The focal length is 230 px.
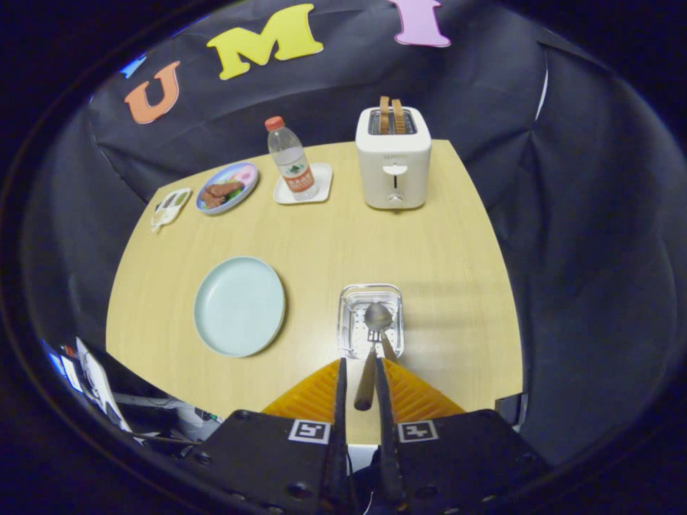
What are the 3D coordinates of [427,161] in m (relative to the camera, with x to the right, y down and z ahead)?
(0.132, -0.181, 0.327)

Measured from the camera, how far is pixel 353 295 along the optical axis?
315 mm

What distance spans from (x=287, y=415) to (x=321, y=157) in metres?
0.653

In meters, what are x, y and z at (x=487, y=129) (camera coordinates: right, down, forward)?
(0.477, -0.515, 0.552)

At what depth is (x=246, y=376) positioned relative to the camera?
1.076ft

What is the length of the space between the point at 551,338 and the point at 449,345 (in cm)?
57.0

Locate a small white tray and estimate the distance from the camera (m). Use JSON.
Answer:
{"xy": [323, 187], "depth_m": 0.511}

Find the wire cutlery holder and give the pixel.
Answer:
(358,334)

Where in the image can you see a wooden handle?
(366, 383)

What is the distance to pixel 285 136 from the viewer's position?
0.351m

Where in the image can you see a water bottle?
(290,159)

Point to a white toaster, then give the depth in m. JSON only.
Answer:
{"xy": [394, 159], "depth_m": 0.321}

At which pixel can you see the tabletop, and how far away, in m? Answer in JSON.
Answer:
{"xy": [444, 286], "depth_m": 0.358}

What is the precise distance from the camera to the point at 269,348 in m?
0.351

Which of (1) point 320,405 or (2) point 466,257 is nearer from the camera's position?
(1) point 320,405

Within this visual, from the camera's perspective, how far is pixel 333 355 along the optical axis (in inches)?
13.01

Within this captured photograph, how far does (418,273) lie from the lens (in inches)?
14.88

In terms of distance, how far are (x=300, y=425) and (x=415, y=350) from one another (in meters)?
0.297

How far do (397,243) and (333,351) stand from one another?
0.243m

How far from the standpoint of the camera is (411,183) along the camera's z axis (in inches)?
14.47

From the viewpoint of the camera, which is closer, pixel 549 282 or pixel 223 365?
pixel 223 365

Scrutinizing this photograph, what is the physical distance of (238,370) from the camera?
0.336m

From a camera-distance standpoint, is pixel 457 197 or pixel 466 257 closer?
pixel 466 257
